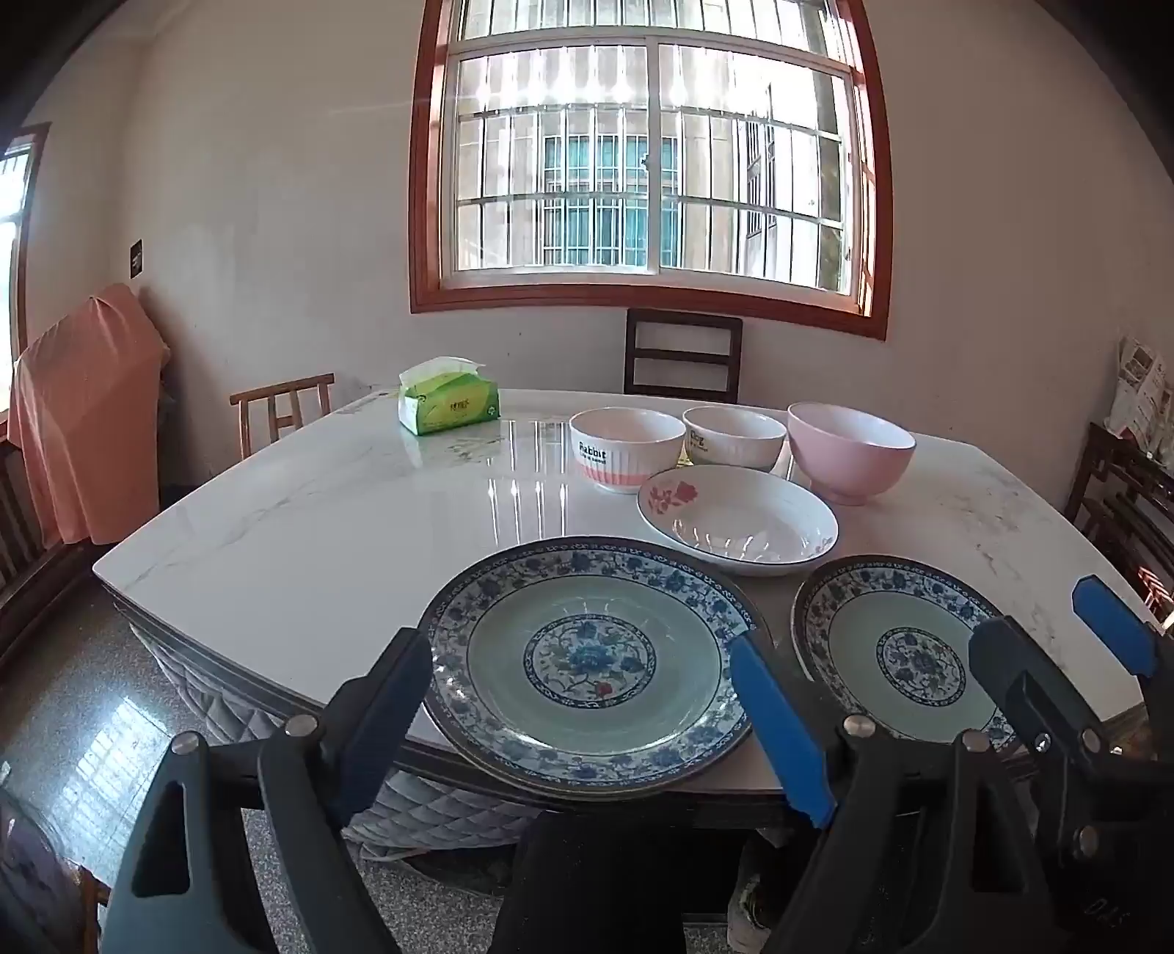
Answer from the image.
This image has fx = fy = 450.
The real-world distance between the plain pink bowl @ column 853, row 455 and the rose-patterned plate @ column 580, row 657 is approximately 30.8 cm.
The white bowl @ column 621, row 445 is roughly 9.8 cm across.
